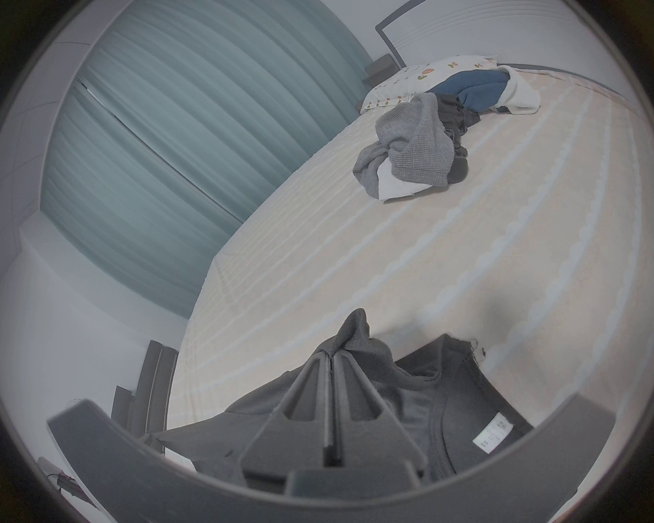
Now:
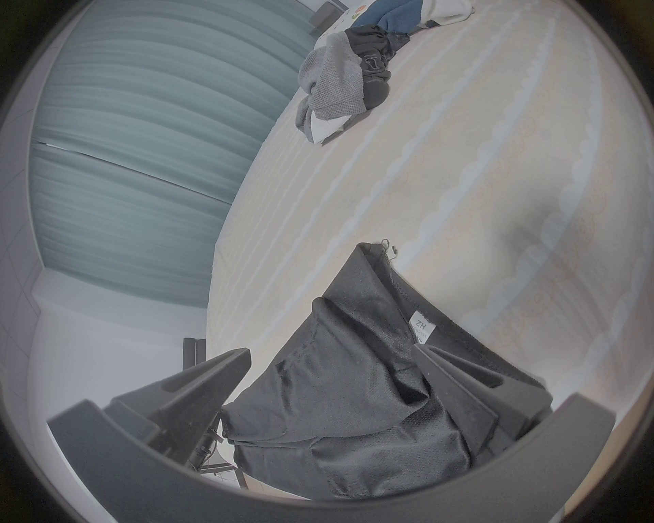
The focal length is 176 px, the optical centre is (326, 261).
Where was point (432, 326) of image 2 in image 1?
[511, 426]
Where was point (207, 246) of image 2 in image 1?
[205, 256]
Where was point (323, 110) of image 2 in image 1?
[407, 170]
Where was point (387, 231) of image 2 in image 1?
[475, 329]
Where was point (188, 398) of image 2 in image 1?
on the gripper
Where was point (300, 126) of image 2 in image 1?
[358, 173]
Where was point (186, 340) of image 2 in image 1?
[152, 343]
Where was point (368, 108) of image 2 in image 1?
[448, 184]
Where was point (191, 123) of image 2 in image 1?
[229, 130]
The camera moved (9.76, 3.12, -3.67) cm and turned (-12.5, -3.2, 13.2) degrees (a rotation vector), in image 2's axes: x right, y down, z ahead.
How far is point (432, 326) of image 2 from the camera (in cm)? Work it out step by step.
Match in image 1: (511, 426)
Lens distortion: too large to triangulate
Depth by eye ≈ 11.1 cm
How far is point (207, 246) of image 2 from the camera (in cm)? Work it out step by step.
Match in image 1: (205, 256)
Lens distortion: too large to triangulate
Depth by eye ≈ 158.2 cm
